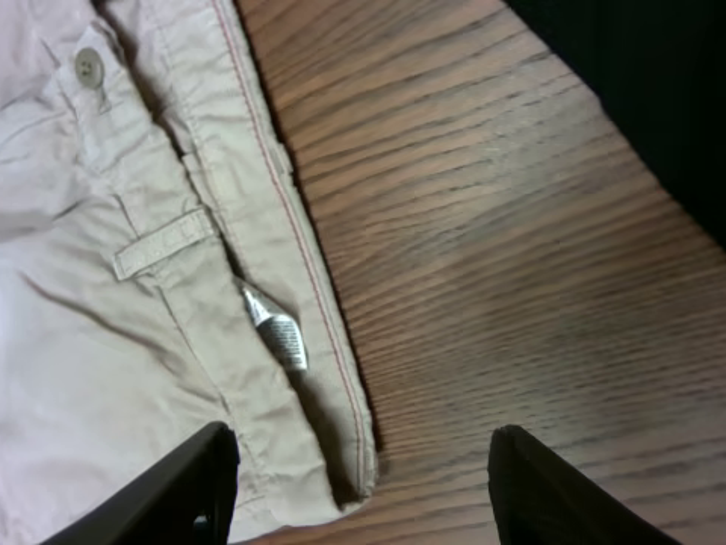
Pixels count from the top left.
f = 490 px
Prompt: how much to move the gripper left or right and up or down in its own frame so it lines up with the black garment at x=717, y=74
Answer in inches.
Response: Right: 3.9 inches, up: 2.5 inches

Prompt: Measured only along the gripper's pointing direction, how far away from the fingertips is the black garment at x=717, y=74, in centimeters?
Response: Approx. 7.5 centimeters

